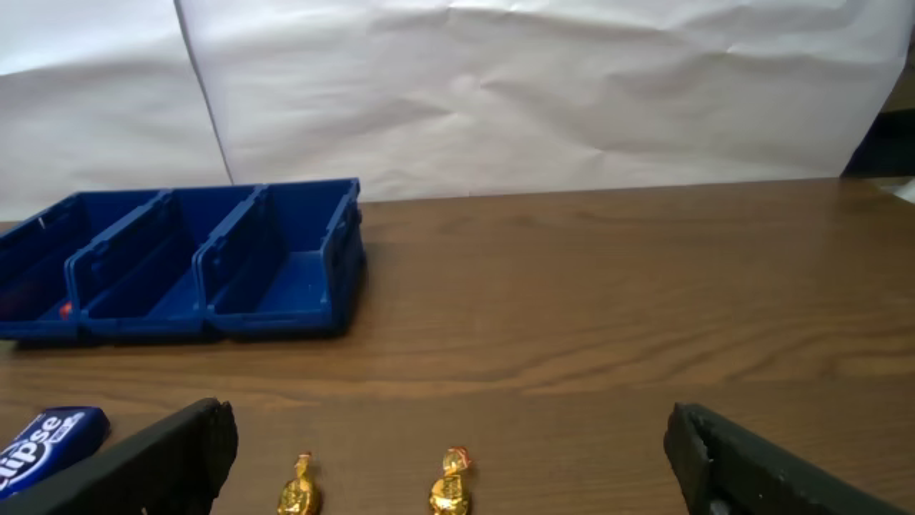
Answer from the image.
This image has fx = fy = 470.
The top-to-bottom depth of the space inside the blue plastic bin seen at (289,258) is 79 millimetres.
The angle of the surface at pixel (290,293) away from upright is 89°.
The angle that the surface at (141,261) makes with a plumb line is 1°.
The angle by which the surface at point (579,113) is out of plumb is 2°.
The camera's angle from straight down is 60°.
